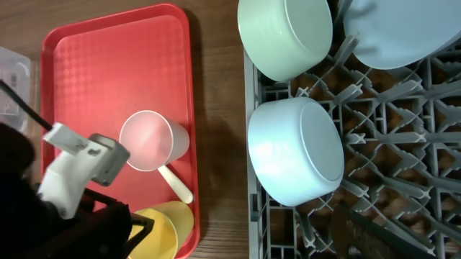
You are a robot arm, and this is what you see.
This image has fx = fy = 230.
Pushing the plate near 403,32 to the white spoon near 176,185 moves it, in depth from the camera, farther
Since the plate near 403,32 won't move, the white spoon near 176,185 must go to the right in the image to meet it.
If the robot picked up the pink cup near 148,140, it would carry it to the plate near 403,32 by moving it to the right in the frame.
